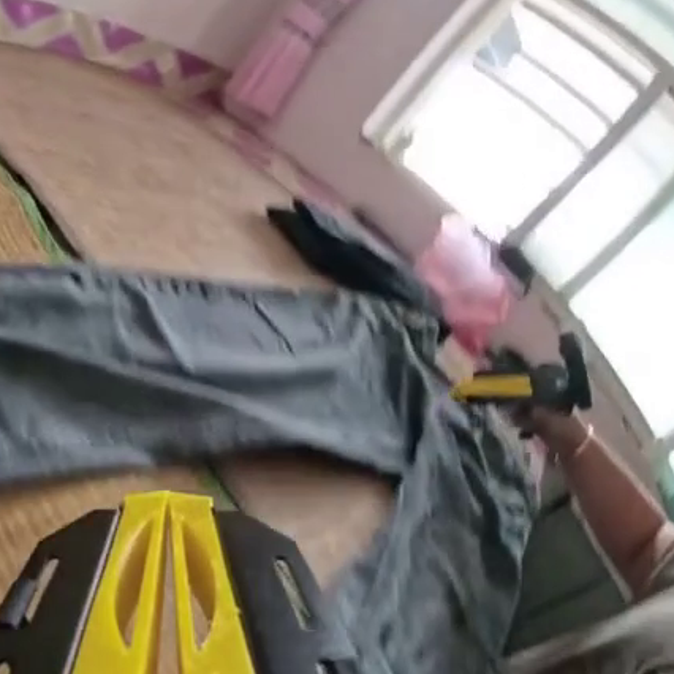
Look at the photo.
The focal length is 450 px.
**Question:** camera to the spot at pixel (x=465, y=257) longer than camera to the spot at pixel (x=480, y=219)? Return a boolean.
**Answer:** false

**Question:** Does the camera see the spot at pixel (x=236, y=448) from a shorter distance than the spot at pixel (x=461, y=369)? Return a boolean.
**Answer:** true

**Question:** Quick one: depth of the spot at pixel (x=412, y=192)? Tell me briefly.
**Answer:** About 310cm from the camera.

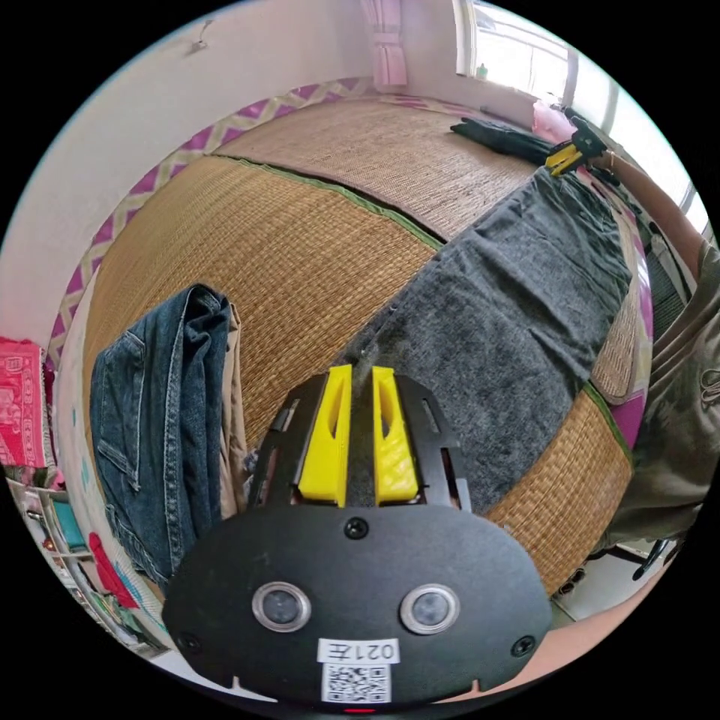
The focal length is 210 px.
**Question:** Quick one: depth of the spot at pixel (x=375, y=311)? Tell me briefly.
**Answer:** About 38cm from the camera.

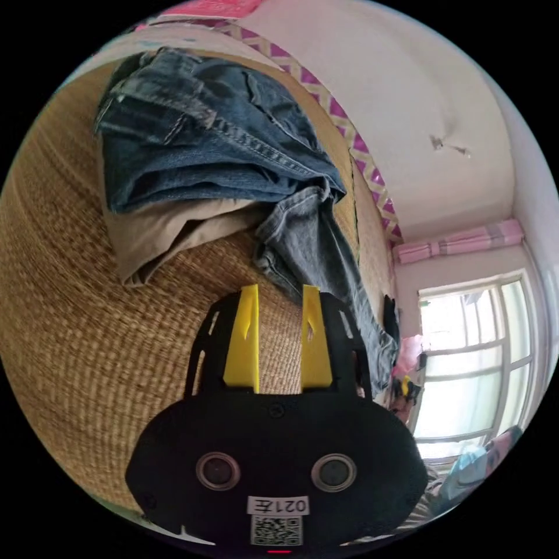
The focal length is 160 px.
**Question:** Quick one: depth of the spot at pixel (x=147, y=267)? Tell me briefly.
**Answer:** About 15cm from the camera.

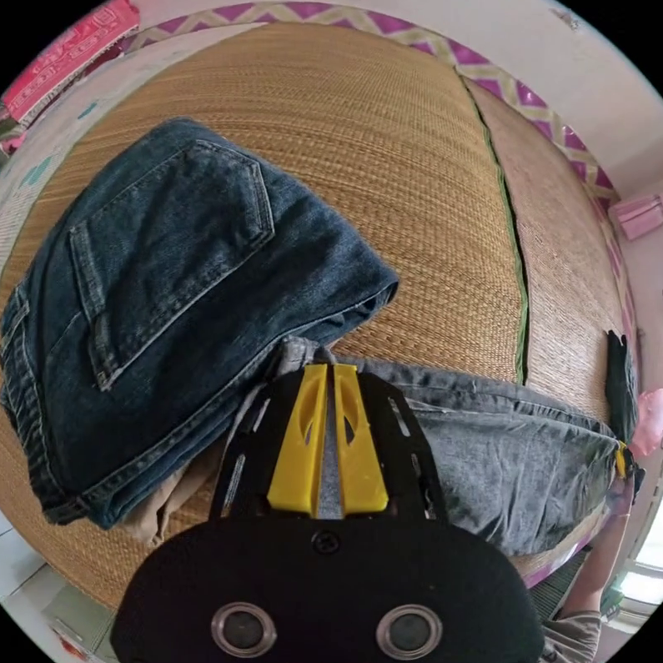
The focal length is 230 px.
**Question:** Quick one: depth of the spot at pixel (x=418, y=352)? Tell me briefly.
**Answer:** About 42cm from the camera.

